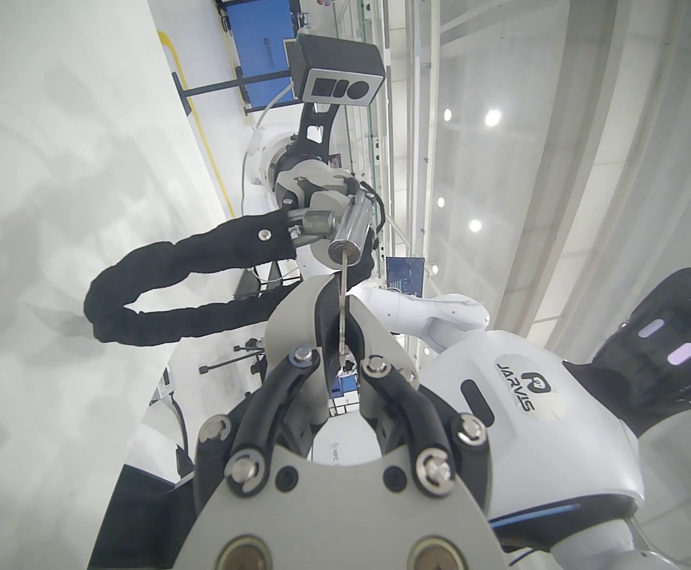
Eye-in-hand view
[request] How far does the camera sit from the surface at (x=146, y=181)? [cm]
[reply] 34.5 centimetres
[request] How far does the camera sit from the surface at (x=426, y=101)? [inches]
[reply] 171.4 inches
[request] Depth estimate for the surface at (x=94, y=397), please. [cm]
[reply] 21.9 centimetres
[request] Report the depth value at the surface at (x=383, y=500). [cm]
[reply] 5.4 centimetres
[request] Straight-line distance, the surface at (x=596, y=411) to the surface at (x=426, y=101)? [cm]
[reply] 551.9 centimetres
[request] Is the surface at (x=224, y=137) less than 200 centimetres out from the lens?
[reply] No
